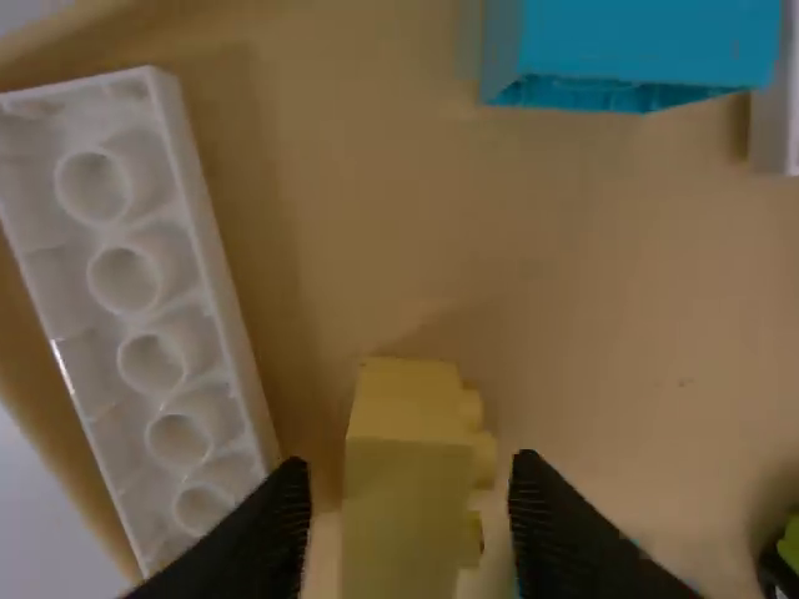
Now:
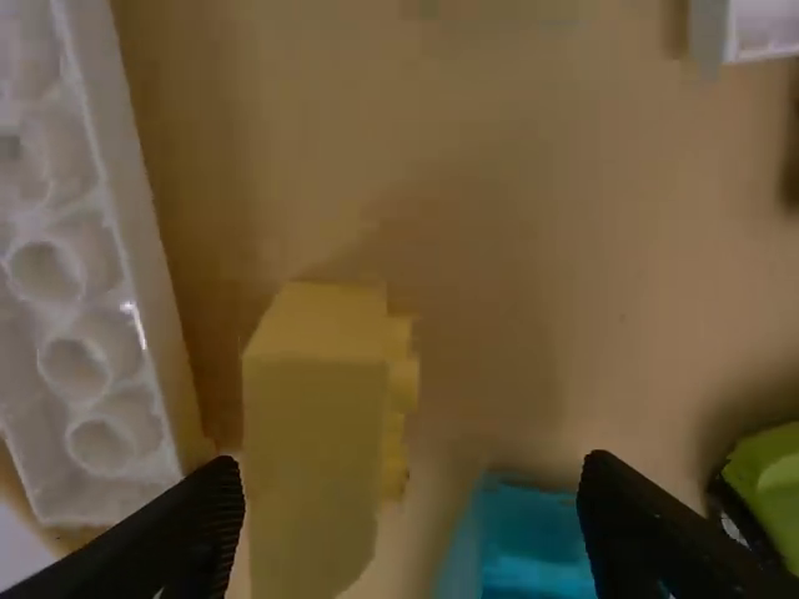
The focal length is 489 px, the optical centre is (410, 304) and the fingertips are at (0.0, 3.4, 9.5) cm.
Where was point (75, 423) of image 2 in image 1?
[179, 492]
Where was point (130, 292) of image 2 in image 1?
[231, 371]
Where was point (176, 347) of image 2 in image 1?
[268, 418]
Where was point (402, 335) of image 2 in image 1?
[476, 409]
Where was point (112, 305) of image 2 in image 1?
[214, 382]
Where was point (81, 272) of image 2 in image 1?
[182, 357]
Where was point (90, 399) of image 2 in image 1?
[191, 469]
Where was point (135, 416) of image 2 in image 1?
[233, 482]
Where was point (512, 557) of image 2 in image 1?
out of view
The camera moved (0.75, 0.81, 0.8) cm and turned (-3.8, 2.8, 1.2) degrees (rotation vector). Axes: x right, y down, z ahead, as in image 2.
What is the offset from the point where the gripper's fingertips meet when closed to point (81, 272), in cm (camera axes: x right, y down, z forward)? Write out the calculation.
Same point in image 1: (182, 357)
Lens distortion: small
Corrected for the turn = (182, 357) rotated by (3.8, -2.8, -1.2) degrees = (154, 330)
Parallax in x = 154 - 81 = 73 px
Pixels from centre = 154 - 410 = -256 px
Depth = (focal length × move right - pixels from centre × move ahead) / parallax = (489 × 0.75 - (-256) × 0.8) / 73 = (366.75 - (-204.8)) / 73 = 571.55 / 73 = 7.8 cm
Right of the camera = (x - centre x) × depth / focal length = (81 - 410) × 7.8 / 489 = -5.2 cm
Down from the camera = (y - centre y) × depth / focal length = (272 - 304) × 7.8 / 489 = -0.5 cm
From the fingertips = (right, down, depth) - fingertips = (-5.2, -0.5, 7.8) - (0.0, 3.4, 9.5) = (-5.2, -3.9, -1.7) cm
Between the fingers? no
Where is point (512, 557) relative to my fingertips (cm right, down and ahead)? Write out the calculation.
Same point in image 1: out of view, so can't triangulate
Depth ≈ 9.6 cm
Right of the camera = (x - centre x) × depth / focal length = (512 - 410) × 9.6 / 489 = 2.0 cm
Down from the camera = (y - centre y) × depth / focal length = (557 - 304) × 9.6 / 489 = 5.0 cm
From the fingertips = (right, down, depth) - fingertips = (2.0, 5.0, 9.6) - (0.0, 3.4, 9.5) = (2.0, 1.6, 0.1) cm
Between the fingers? maybe
